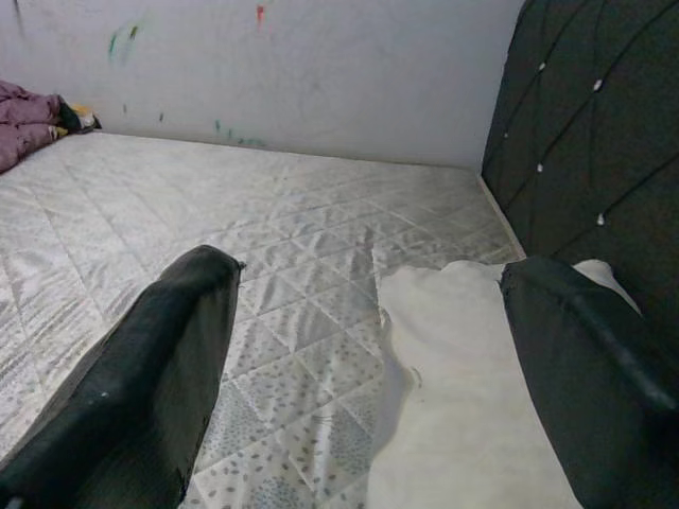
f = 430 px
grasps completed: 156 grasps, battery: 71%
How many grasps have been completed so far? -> 156 grasps
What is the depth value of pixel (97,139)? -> roughly 137.9 cm
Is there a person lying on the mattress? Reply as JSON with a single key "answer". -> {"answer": "no"}
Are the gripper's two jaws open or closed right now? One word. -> Open
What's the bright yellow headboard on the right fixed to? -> The headboard on the right is dark grey or black, not bright yellow.
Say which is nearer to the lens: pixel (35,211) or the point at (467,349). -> the point at (467,349)
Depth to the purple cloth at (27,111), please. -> roughly 133.5 cm
